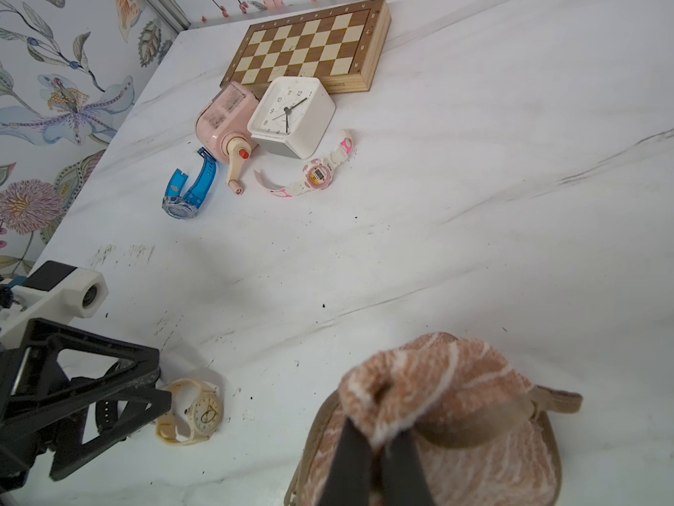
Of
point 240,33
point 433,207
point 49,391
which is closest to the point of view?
point 49,391

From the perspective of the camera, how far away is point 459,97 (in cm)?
32.5

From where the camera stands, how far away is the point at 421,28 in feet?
1.266

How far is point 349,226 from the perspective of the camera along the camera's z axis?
335 millimetres

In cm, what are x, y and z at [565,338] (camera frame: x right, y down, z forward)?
(16.4, 5.7, 21.9)

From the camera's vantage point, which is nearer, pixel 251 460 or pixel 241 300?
pixel 251 460

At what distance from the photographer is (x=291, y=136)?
0.374m

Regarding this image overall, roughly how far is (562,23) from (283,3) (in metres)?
0.496

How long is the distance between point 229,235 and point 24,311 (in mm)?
186

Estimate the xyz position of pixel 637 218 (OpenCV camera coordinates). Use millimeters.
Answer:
(227, -24, 218)

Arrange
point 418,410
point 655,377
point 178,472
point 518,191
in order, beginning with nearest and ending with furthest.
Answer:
point 418,410 < point 655,377 < point 518,191 < point 178,472

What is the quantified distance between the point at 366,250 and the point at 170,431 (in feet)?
0.778

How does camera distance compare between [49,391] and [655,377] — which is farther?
[49,391]

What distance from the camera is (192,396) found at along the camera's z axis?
13.34 inches

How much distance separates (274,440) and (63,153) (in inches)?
26.29

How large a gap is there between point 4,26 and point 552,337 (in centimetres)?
87.0

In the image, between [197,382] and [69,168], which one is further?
[69,168]

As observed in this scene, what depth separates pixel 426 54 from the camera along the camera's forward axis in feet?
1.205

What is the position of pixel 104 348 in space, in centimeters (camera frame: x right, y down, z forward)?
(-15.5, 5.9, 24.3)

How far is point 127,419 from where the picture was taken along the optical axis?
29.9 cm

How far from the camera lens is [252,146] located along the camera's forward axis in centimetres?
43.9

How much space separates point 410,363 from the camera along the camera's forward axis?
0.088 m

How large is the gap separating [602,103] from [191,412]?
44.4cm
